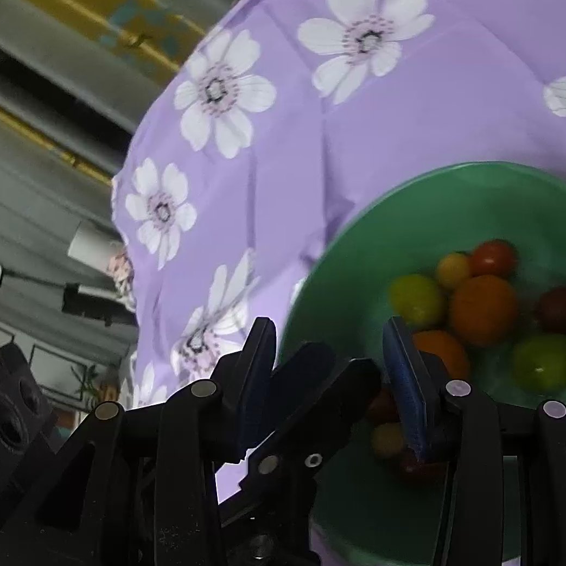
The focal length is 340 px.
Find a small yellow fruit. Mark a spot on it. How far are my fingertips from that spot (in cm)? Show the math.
Where the fingertips would meet: at (332, 331), depth ≈ 12.9 cm
Small yellow fruit: at (452, 269), depth ≈ 21.0 cm
Ahead = object depth − fingertip depth = 21.0 − 12.9 = 8.1 cm
Right of the fingertips ≈ 8.0 cm
Down from the fingertips ≈ -1.6 cm
Total distance = √(ahead² + right² + down²) = √(8.1² + 8.0² + (-1.6)²) = 11.5 cm
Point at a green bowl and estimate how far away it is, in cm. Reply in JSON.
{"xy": [374, 519], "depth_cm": 13.8}
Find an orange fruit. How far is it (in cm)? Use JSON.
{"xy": [482, 309], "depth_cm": 16.7}
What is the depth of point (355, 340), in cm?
23.9
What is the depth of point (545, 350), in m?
0.137
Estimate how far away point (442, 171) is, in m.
0.178
